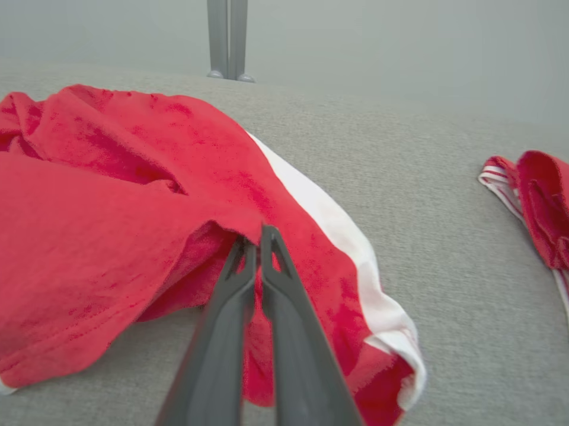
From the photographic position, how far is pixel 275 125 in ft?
0.938

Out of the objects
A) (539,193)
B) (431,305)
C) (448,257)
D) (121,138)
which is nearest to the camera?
(121,138)

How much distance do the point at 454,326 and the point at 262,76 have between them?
59.1cm

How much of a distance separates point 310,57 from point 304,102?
12.69 inches

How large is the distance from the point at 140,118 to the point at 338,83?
53.1cm

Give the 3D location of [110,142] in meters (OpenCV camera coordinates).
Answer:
(-0.103, -0.042, 0.163)

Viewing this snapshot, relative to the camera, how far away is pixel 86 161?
0.539 ft

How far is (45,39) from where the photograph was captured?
22.61 inches

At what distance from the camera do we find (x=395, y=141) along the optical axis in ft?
0.984

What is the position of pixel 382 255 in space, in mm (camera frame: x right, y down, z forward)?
(64, 28, 205)

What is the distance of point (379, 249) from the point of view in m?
0.207

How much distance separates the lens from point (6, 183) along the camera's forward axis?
0.125m

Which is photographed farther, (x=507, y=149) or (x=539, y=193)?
(x=507, y=149)

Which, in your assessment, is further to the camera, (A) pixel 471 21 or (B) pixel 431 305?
(A) pixel 471 21

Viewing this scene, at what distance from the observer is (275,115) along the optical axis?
0.298 meters

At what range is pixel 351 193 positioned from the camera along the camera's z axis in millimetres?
238

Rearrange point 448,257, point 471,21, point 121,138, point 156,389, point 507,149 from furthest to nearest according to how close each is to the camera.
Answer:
point 471,21
point 507,149
point 448,257
point 121,138
point 156,389

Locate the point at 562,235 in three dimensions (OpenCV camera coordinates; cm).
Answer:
(19.4, 1.6, 22.3)

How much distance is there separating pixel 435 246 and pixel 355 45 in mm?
496

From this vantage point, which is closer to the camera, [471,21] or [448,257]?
[448,257]

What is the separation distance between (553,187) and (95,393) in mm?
322

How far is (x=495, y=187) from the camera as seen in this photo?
0.270 metres

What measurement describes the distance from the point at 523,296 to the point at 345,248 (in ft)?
0.443
